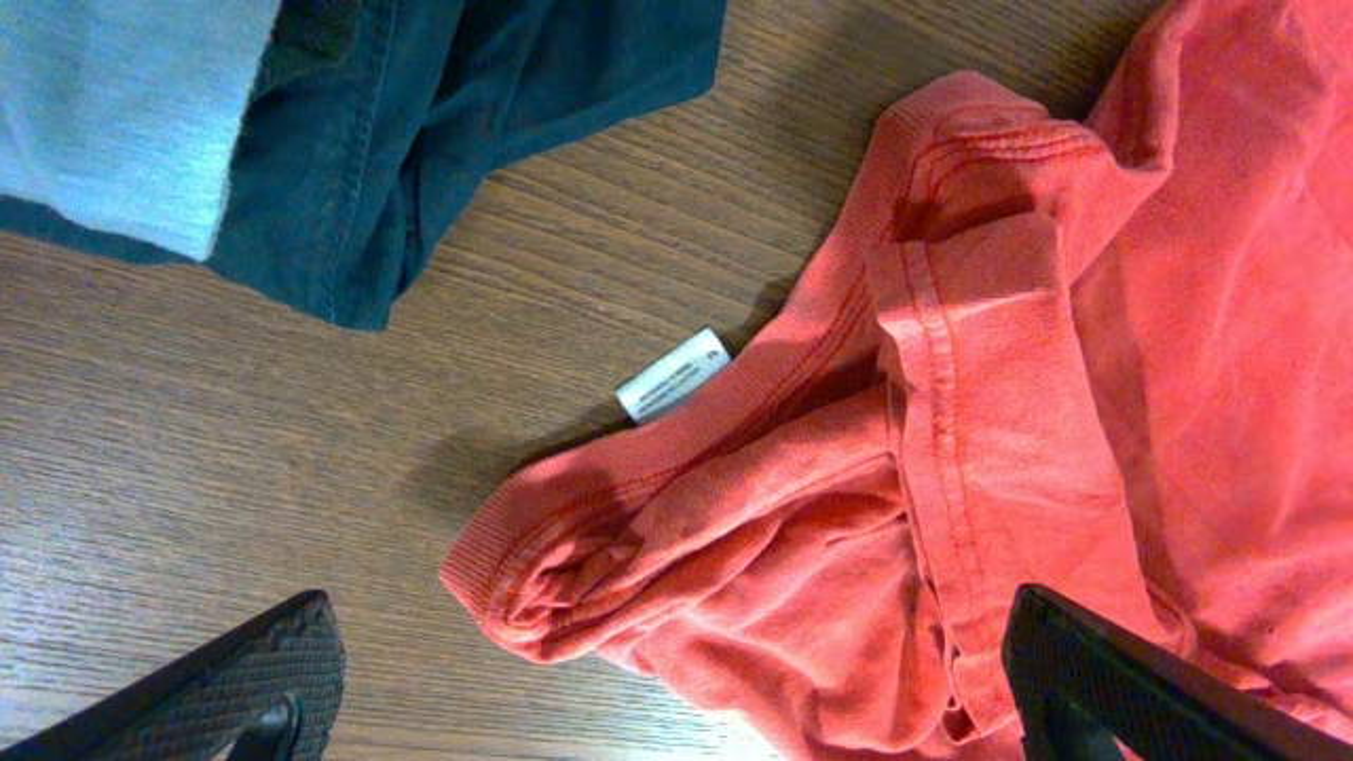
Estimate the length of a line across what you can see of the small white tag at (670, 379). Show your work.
Real span ≈ 3.2 cm
Edge pixels: (628, 409), (720, 345)
Span in the image = √((720 − 628)² + (409 − 345)²) = 112 px
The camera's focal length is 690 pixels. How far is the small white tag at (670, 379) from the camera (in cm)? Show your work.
Distance from the camera = focal length × real span / span in the image = 690 × 3.2 / 112 = 19.7 cm
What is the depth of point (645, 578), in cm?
18.8
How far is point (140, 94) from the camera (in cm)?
9.9
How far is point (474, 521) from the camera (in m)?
0.194
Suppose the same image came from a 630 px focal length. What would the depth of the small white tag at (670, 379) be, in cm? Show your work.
Distance from the camera = focal length × real span / span in the image = 630 × 3.2 / 112 = 18.0 cm
